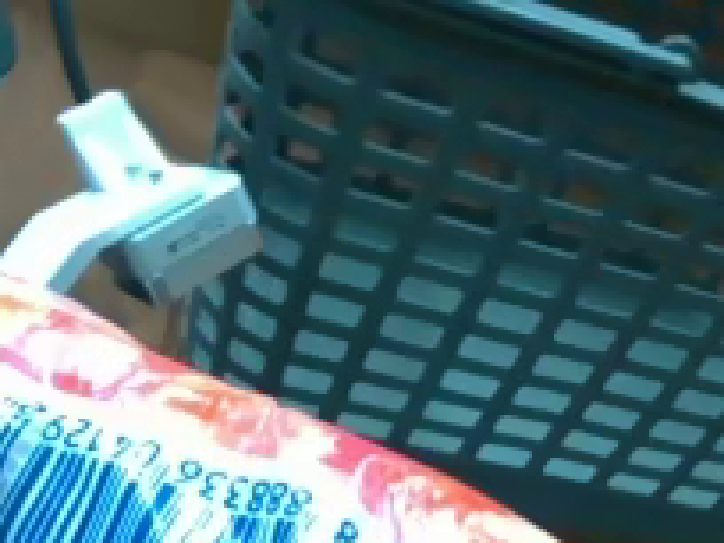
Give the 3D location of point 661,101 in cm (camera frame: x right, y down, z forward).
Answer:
(10.7, -6.0, 40.7)

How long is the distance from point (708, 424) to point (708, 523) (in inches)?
3.56

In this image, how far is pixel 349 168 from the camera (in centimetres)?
44.3

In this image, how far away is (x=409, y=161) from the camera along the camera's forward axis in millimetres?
437

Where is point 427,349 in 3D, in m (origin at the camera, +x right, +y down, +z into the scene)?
(0.030, 0.035, 0.502)

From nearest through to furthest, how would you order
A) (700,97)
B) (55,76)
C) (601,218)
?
(700,97)
(601,218)
(55,76)

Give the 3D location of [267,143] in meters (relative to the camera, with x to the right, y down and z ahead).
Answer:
(-0.034, -0.047, 0.447)

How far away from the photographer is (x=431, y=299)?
1.634 feet

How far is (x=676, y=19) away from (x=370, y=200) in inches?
12.90

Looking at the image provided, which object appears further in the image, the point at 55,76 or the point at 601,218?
the point at 55,76

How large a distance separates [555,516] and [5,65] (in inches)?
15.39

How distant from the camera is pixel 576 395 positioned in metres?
0.520

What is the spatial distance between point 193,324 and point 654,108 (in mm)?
244

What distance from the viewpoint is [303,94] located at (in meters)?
0.444

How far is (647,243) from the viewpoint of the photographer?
45.5 centimetres

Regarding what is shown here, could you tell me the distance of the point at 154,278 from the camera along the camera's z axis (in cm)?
34.5

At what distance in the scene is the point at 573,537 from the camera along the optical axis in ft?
1.966

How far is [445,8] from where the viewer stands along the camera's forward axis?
0.384 meters

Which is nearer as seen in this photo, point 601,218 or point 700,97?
point 700,97

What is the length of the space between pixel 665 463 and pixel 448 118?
0.248 m

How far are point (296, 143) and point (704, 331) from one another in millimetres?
194

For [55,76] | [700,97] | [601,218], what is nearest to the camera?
[700,97]
